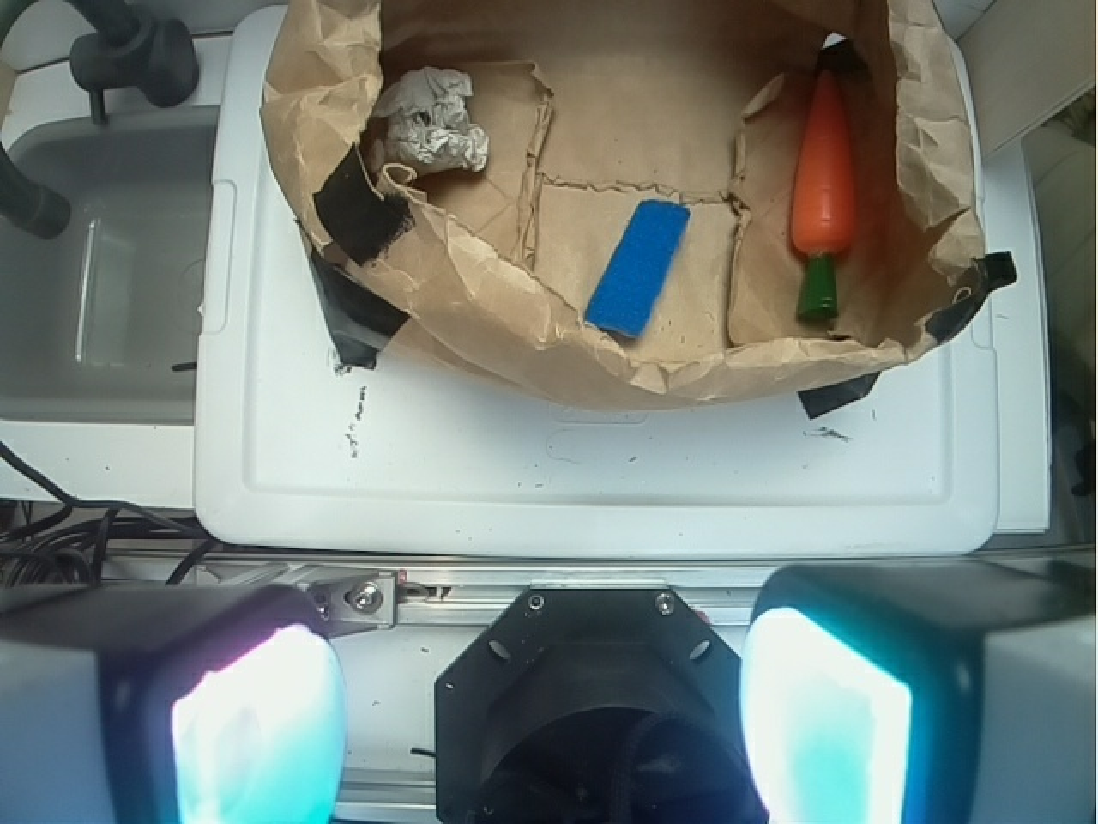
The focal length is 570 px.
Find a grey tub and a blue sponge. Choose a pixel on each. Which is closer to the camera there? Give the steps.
Grey tub: at (103, 275), depth ≈ 32.1 cm
Blue sponge: at (639, 265), depth ≈ 26.6 cm
Compare the depths: 26.6 < 32.1
Closer: blue sponge
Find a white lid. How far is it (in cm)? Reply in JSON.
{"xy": [603, 466], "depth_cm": 27.8}
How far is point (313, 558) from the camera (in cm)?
27.9
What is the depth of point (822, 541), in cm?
27.4
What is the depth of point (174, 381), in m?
0.308
